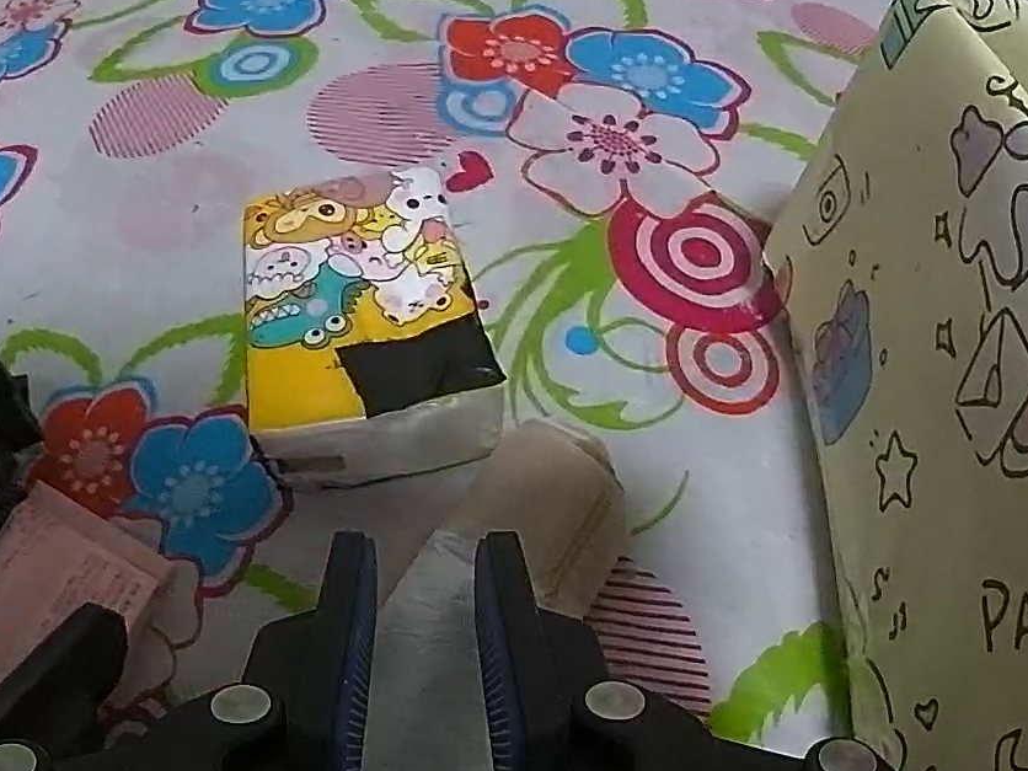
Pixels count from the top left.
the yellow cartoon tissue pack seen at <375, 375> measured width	5.0 cm.
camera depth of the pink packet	14.5 cm.
